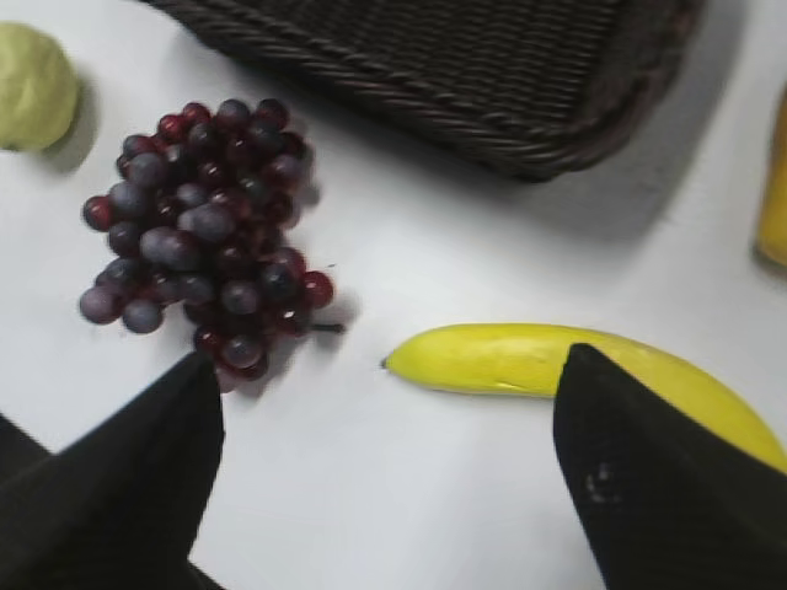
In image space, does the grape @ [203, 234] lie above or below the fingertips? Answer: Above.
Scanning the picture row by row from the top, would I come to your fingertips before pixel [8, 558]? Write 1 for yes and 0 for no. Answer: 1.
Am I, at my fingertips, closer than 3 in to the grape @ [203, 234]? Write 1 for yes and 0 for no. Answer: 0
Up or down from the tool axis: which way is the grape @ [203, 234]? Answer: Down.
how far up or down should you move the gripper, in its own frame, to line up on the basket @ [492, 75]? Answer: 3.7 cm up.
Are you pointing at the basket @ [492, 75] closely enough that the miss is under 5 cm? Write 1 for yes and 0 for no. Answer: 0
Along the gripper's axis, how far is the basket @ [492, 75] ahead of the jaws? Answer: 22.4 cm.
